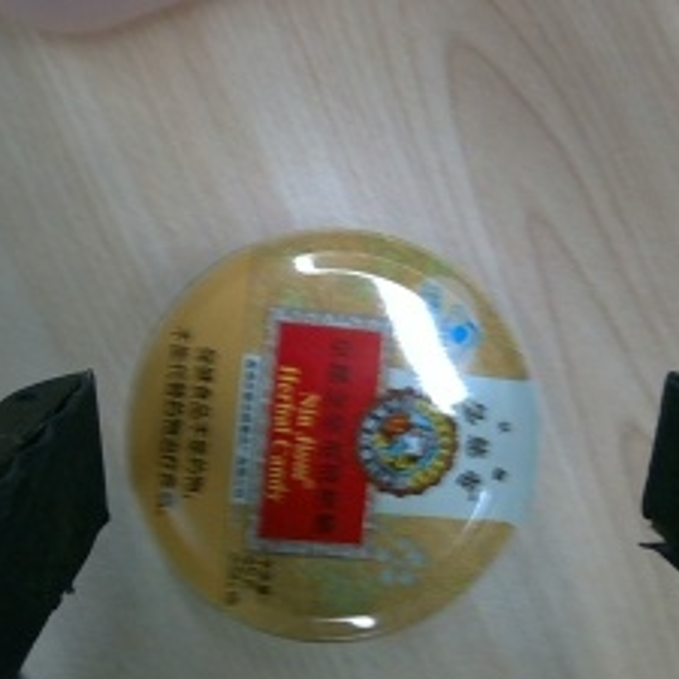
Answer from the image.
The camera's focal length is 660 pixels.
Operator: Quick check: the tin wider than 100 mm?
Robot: no
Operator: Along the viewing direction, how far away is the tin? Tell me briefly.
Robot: The tin appears at a camera distance of 110 mm.
